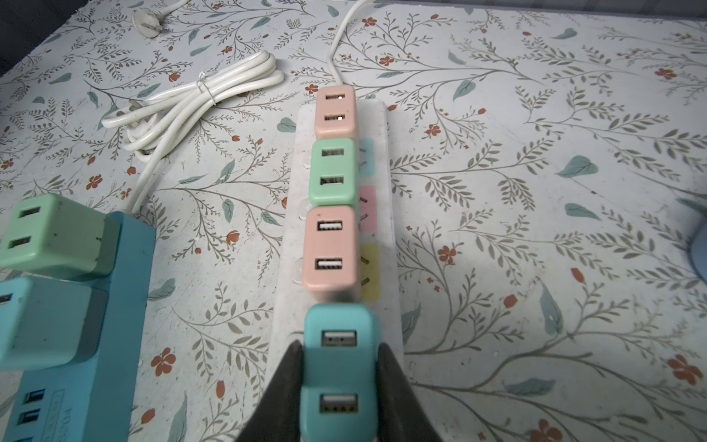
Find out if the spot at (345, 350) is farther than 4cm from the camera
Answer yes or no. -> Yes.
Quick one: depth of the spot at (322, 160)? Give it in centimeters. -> Maybe 14.0cm.
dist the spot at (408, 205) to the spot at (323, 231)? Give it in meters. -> About 0.107m apart.
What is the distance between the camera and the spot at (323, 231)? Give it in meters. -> Somewhere near 0.121m.
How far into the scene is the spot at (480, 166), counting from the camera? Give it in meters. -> The camera is 0.213m from the spot at (480, 166).
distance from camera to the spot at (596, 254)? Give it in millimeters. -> Close to 174mm.
